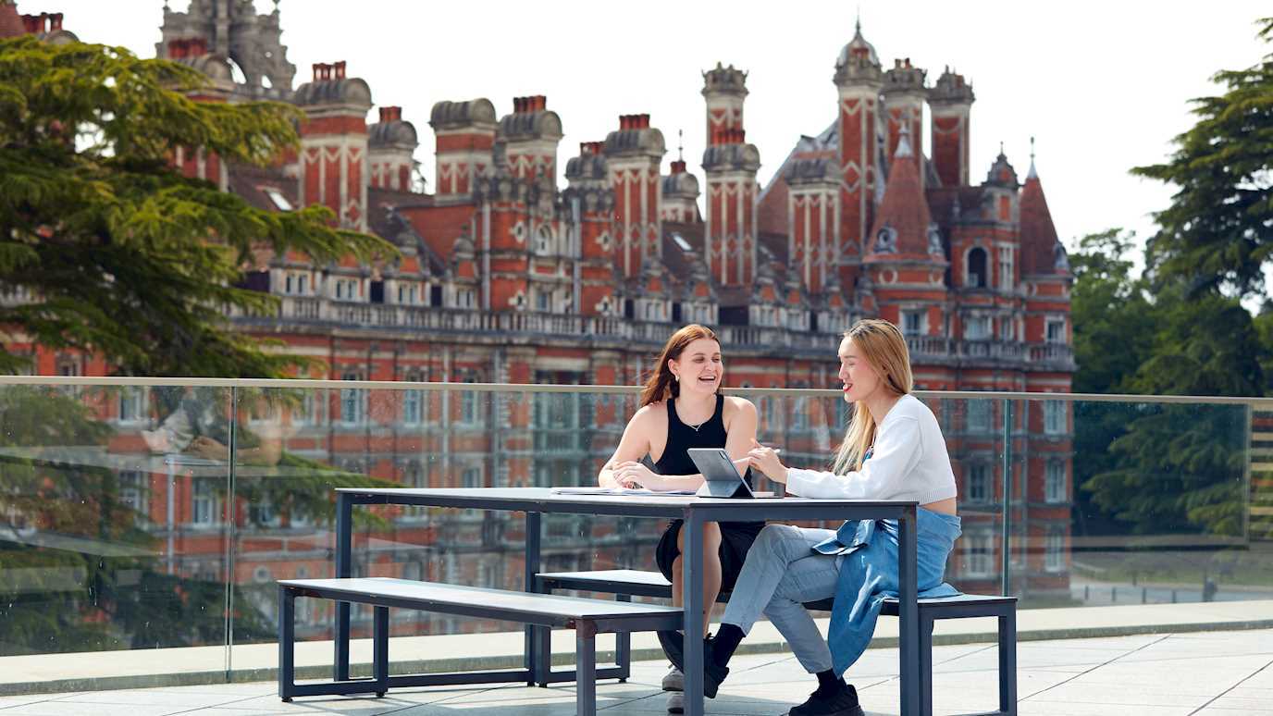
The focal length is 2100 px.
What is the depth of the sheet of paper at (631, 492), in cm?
518.0
